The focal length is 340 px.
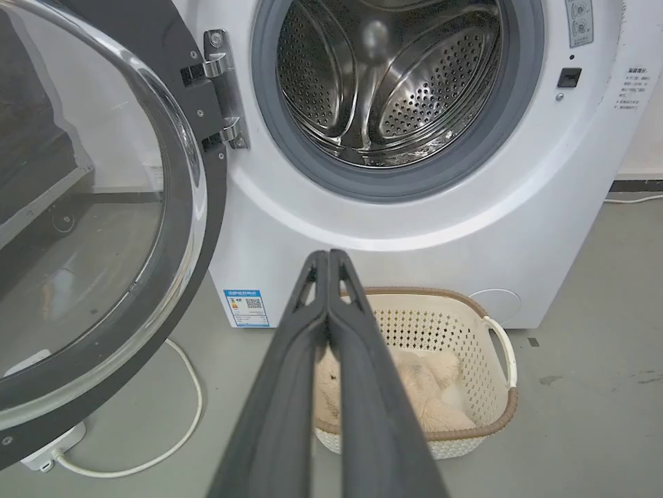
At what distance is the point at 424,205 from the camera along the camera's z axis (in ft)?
1.645

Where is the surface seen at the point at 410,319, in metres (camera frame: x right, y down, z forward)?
(0.140, 0.127, 0.606)

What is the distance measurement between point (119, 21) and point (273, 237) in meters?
0.328

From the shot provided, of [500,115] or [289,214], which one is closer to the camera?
[500,115]

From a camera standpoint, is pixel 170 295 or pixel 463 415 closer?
pixel 170 295

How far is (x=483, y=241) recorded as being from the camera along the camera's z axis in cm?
51.1

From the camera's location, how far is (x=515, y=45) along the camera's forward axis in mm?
366

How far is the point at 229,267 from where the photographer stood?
1.913ft

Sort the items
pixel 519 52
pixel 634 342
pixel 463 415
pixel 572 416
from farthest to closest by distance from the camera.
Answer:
pixel 634 342
pixel 572 416
pixel 463 415
pixel 519 52

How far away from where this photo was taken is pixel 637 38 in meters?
0.328

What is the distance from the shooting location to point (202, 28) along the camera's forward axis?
372 millimetres

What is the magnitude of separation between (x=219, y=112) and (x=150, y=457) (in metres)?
0.546

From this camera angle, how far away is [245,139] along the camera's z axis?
0.451 meters

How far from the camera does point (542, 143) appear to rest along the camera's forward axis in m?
0.429

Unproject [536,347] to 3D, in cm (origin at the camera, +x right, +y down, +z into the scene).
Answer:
(39.9, 19.3, 64.9)

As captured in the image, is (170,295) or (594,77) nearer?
(170,295)

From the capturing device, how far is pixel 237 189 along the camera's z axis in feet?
1.586

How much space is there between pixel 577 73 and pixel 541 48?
0.188ft

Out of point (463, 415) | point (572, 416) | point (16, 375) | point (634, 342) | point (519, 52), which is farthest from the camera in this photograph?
point (634, 342)

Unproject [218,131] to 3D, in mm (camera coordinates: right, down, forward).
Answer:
(-138, -142, 407)

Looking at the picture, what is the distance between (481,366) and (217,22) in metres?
0.593

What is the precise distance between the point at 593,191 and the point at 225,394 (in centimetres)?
67.3

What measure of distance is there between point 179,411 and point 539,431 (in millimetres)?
609
